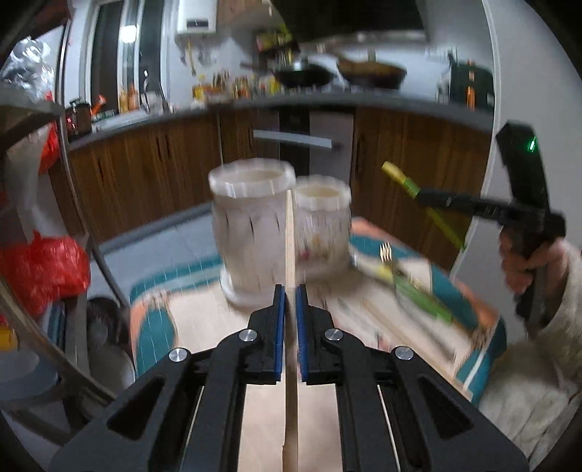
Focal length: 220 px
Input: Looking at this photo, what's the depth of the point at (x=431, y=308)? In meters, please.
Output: 0.246 m
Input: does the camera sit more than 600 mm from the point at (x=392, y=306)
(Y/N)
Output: N
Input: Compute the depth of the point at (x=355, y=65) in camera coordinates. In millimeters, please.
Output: 670 mm
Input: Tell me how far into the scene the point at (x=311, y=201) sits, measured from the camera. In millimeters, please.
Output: 244 mm
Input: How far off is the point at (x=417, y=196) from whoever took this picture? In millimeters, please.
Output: 218 mm
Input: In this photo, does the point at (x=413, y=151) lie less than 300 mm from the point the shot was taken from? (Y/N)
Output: N
